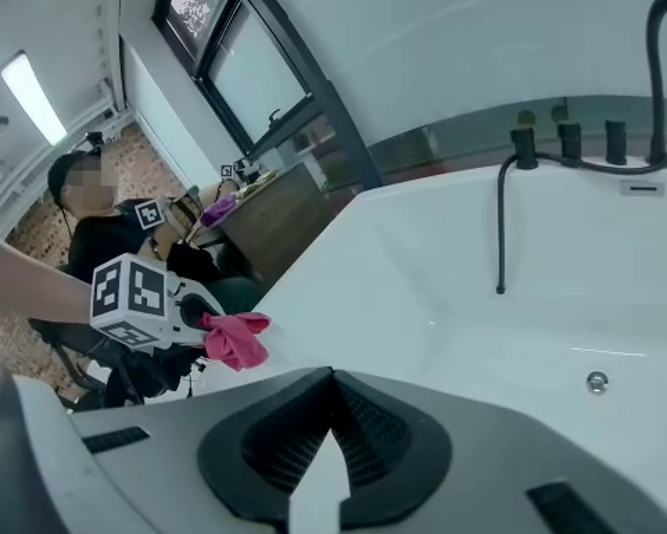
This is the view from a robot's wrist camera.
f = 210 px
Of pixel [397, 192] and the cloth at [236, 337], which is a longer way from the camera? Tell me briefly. My answer is pixel [397, 192].
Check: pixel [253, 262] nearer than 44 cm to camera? No.
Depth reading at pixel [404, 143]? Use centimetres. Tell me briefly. It's roughly 89.3 cm from the lens.
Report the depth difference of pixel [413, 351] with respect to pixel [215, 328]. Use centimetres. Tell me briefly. Pixel [413, 351] is 30.6 cm farther back.
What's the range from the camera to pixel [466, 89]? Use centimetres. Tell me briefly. Roughly 56.4 cm.
